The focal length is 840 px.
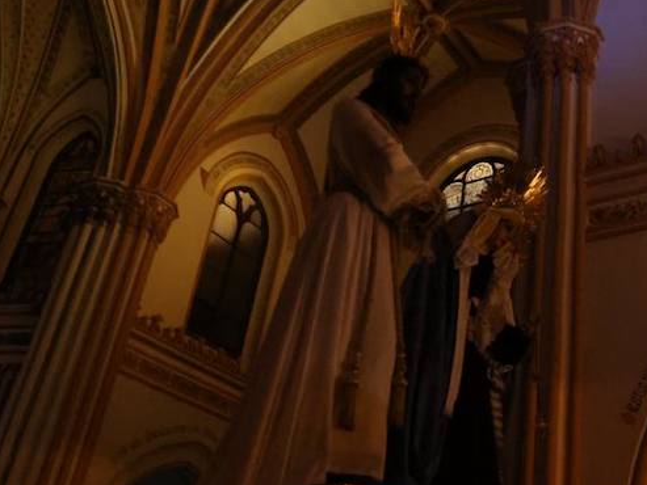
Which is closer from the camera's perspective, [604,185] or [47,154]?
[604,185]

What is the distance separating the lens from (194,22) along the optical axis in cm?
1149

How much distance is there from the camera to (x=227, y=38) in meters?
11.4

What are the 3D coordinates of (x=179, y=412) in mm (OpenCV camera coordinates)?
(-1652, 2098, 11064)

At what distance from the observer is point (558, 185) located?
6.25m

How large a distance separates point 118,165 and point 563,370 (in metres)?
7.26

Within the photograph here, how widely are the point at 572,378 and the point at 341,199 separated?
3.19 meters

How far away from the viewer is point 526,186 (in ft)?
10.2

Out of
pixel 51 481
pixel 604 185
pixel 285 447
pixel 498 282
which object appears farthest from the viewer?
pixel 51 481

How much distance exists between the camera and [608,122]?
690cm

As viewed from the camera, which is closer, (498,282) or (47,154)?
(498,282)

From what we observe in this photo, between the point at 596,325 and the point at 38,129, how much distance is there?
9873 mm

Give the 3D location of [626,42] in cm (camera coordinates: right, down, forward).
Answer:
(276, -184, 729)

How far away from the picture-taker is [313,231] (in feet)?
9.54

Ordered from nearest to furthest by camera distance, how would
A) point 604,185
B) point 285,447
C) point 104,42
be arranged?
point 285,447 < point 604,185 < point 104,42

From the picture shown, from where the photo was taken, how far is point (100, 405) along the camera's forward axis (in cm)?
1001

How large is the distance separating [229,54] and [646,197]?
674cm

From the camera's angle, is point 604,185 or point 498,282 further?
point 604,185

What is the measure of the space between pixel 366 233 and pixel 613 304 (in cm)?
370

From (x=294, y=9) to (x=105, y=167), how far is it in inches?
123

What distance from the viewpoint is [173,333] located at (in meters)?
11.2

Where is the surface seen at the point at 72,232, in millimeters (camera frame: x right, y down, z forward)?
(-2820, -109, 11060)

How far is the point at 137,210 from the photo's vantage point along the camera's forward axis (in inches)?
435
